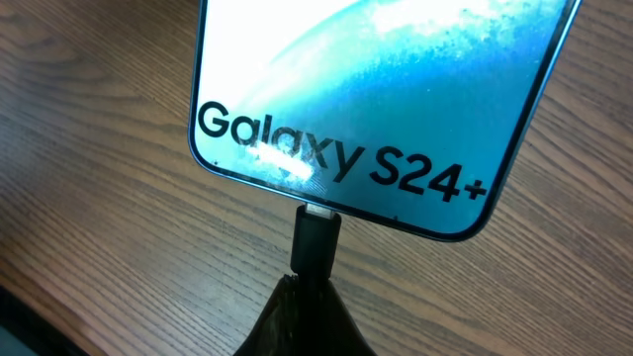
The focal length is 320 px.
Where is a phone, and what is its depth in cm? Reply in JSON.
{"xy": [366, 98], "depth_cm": 7.0}
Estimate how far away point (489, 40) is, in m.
0.06
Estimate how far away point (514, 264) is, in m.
0.22
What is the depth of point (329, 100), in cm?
7.1
